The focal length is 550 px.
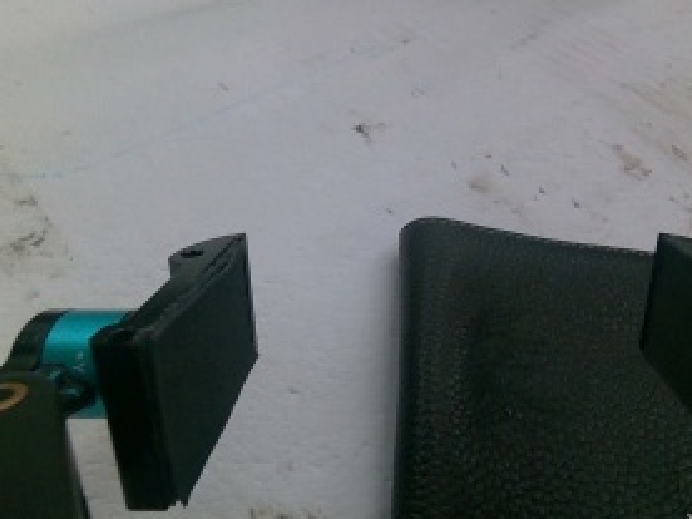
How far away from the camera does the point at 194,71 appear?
228 mm

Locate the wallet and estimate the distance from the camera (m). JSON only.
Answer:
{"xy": [547, 384], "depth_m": 0.137}

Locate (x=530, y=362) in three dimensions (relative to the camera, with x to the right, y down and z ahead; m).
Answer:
(0.050, 0.028, 0.142)

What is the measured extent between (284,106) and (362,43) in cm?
6.5

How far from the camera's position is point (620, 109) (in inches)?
9.95

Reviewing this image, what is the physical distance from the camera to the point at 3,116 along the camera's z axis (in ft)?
0.651

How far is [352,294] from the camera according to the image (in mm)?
167

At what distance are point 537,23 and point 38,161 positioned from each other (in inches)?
10.06

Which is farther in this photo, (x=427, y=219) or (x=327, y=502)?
(x=427, y=219)

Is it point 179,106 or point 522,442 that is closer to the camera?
point 522,442

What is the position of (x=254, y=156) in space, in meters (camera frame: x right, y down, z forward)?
(-0.032, -0.037, 0.200)

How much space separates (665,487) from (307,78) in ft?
0.644

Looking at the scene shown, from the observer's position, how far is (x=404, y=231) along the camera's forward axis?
0.181 m

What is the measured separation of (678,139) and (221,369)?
0.805 ft

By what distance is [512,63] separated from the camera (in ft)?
0.870

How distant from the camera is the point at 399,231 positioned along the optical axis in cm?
18.4

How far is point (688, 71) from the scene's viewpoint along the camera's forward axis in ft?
0.949

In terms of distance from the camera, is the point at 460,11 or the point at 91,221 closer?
the point at 91,221
